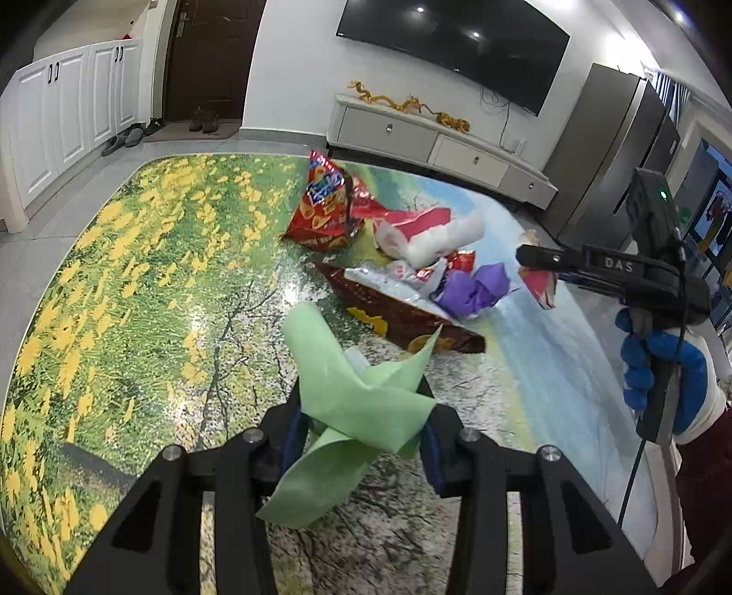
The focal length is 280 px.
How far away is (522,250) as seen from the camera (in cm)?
20.5

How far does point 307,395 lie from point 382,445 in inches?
1.20

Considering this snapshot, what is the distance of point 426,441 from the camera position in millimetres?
83

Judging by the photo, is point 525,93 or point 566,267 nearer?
point 566,267

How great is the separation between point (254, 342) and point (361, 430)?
0.097m

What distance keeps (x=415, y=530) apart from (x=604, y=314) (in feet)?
6.786

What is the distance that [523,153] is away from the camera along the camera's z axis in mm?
1794

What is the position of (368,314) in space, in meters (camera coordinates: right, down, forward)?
(0.004, 0.004, 0.174)

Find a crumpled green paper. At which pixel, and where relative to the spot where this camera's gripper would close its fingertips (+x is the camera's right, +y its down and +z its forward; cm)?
(352, 403), offset (-0.3, -0.4, -4.3)

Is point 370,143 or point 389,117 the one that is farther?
point 370,143

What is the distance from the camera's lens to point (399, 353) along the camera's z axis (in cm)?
17.8

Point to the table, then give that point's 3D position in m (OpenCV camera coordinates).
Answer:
(137, 275), at (-0.167, -0.025, 0.160)

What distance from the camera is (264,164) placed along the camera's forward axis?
309mm

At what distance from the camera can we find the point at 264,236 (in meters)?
0.219

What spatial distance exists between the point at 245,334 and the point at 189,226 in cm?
12.9

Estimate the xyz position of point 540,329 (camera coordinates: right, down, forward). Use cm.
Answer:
(17.6, 2.1, 23.7)

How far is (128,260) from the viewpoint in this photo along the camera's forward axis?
165mm

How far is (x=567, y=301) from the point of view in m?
0.293
